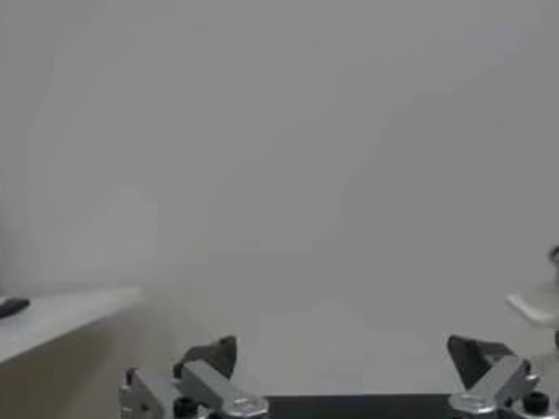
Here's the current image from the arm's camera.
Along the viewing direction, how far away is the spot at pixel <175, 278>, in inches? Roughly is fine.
28 in

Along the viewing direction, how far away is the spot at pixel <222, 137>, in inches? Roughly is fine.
27 in

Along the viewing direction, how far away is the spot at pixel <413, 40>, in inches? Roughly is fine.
25 in

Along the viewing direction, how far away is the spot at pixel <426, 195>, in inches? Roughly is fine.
26 in

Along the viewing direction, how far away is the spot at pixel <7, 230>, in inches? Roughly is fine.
30 in

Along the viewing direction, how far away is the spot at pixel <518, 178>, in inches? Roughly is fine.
25 in

